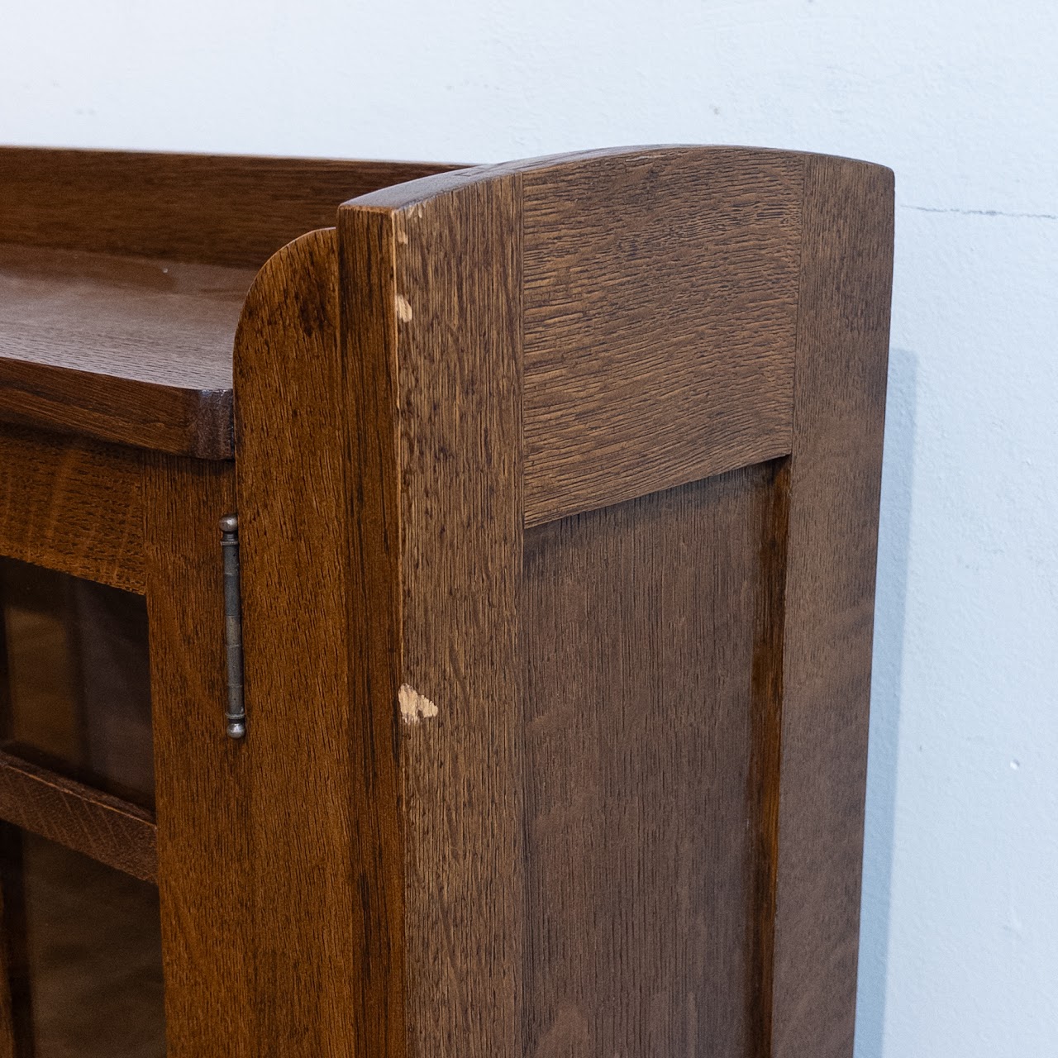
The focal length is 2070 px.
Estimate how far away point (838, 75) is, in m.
1.039
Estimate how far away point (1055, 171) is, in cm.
98.1
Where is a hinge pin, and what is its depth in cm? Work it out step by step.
Position in the image: (233, 626)
Endpoints: (229, 514), (237, 736)
Size in the image = sqrt((237 - 229)^2 + (736 - 514)^2) = 222 px
Physical size ≈ 8.2 cm
Depth = focal length * physical size / size in the image = 2070 * 8.2 / 222 = 76.5 cm
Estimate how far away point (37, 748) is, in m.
0.913
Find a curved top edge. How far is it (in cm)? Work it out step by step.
Position in the image: (556, 161)
Endpoints: (340, 207), (883, 165)
Size in the image = sqrt((883 - 340)^2 + (207 - 165)^2) = 545 px
Physical size ≈ 19.0 cm
Depth = focal length * physical size / size in the image = 2070 * 19.0 / 545 = 72.2 cm
